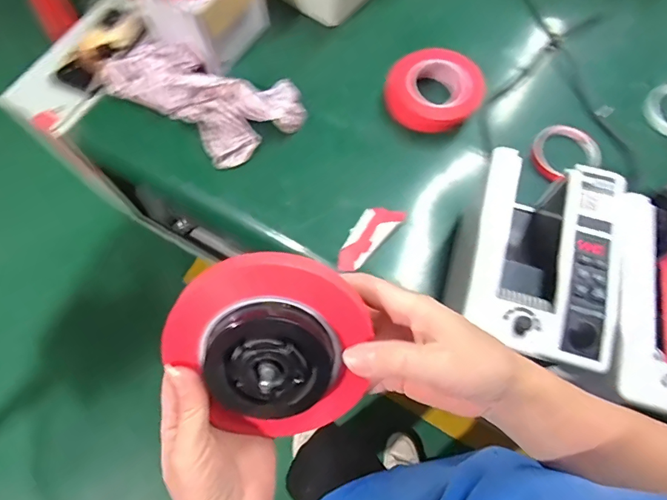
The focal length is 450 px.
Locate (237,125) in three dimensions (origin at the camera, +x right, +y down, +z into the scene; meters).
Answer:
(-0.133, -0.174, 0.620)

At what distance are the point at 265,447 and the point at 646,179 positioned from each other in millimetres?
623

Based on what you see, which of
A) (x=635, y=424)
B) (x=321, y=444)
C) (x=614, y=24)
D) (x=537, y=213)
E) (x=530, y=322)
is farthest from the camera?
(x=614, y=24)

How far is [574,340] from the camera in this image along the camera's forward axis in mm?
404

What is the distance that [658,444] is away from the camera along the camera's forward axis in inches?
11.23

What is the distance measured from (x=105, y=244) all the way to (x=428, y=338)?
129.8cm

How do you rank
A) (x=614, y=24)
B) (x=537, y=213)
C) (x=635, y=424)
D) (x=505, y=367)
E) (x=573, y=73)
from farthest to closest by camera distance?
(x=614, y=24)
(x=573, y=73)
(x=537, y=213)
(x=635, y=424)
(x=505, y=367)

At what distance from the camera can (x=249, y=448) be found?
11.24 inches

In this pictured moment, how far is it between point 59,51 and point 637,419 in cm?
82.7

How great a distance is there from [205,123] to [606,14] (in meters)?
0.765

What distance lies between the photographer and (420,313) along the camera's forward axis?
10.44 inches

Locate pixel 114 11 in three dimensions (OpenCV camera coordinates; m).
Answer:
(-0.346, -0.377, 0.696)

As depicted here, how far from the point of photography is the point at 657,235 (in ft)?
1.447

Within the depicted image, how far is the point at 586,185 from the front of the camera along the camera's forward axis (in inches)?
18.04

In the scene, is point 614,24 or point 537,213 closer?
point 537,213

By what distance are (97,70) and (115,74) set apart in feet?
0.097

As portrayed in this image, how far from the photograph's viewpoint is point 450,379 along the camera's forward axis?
0.774 ft

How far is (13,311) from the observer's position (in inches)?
57.72

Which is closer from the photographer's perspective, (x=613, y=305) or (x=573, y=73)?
(x=613, y=305)

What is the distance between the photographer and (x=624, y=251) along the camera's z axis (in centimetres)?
43.0

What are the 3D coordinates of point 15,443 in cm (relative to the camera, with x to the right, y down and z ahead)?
(-84.0, 51.0, 121.0)

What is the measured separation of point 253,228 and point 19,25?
62.21 inches

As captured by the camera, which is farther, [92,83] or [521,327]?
[92,83]
